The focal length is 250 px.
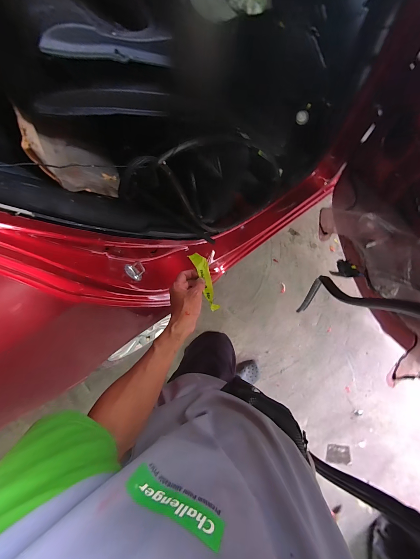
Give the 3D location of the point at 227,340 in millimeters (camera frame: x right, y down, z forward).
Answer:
(58, 208, 843)

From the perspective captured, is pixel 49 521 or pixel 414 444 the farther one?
pixel 414 444

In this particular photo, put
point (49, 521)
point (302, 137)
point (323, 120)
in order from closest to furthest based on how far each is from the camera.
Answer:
point (49, 521)
point (323, 120)
point (302, 137)

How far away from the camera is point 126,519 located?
0.185 m

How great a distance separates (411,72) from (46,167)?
2.814 feet

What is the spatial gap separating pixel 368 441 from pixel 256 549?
139.8 cm

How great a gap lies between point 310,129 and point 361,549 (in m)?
1.882

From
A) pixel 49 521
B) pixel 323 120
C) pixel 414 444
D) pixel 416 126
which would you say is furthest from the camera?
pixel 414 444

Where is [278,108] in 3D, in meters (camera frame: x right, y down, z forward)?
(0.293, -0.733, 1.078)

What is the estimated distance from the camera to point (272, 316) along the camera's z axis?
1.349 m

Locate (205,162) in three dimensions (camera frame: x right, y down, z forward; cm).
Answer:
(-1.8, -40.6, 86.8)

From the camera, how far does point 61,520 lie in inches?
6.64

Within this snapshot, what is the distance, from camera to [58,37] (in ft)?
1.516

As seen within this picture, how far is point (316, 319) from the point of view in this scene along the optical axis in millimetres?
1328

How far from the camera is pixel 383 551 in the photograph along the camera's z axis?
1.094 meters

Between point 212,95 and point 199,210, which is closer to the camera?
point 199,210

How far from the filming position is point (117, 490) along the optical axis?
0.203 m

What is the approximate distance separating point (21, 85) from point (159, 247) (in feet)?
1.557

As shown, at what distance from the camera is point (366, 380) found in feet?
4.186

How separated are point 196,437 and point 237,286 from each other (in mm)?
1077

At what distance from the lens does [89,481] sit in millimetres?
202

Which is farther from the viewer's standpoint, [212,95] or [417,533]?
[212,95]

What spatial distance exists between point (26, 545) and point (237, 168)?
3.182 feet
